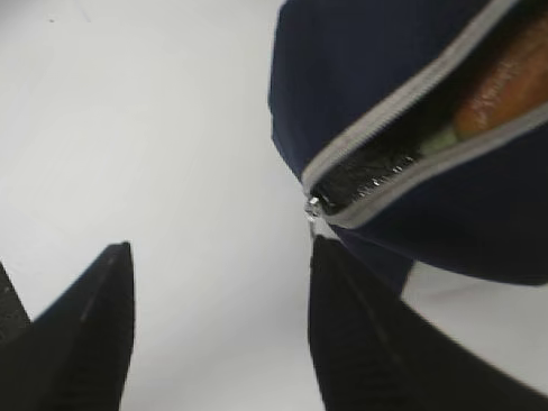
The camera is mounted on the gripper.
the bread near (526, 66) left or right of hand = right
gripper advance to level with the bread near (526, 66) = 15.6 centimeters
